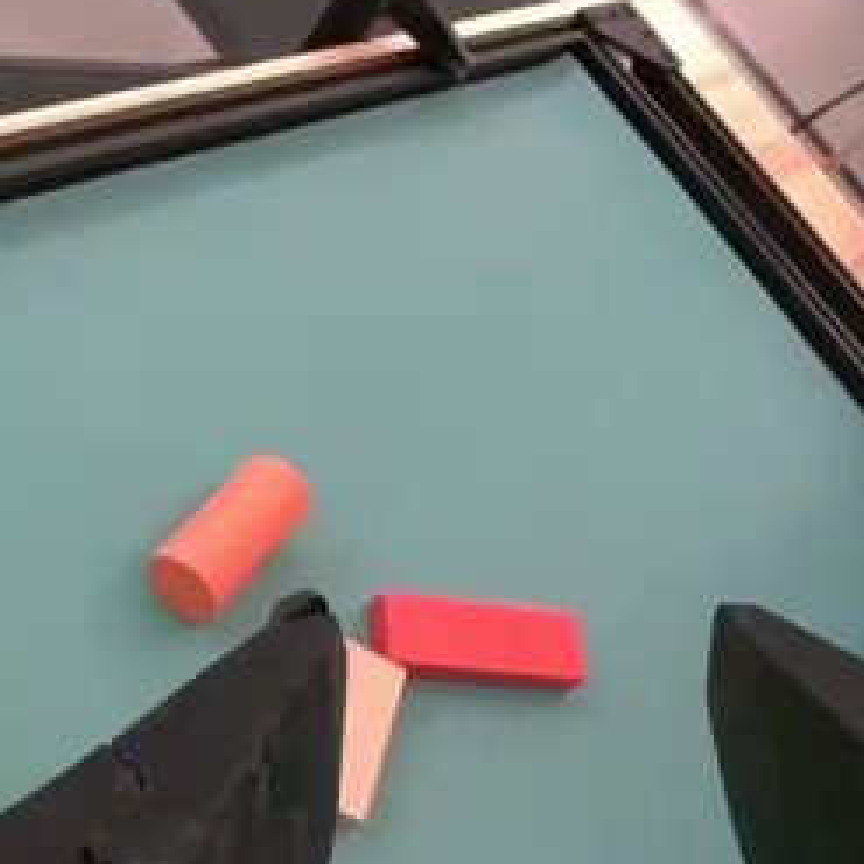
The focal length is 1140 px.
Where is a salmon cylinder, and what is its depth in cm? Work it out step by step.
Location: (232, 533)
Edges: (161, 606), (297, 469)
Size in pixels = √((297 - 161)² + (606 - 469)²) = 193 px
Actual size ≈ 6.9 cm
Depth = focal length × actual size / size in pixels = 1140 × 6.9 / 193 = 40.8 cm
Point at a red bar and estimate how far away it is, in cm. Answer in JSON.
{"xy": [473, 641], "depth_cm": 43.5}
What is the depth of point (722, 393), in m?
0.620
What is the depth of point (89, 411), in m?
0.420
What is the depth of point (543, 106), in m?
0.672
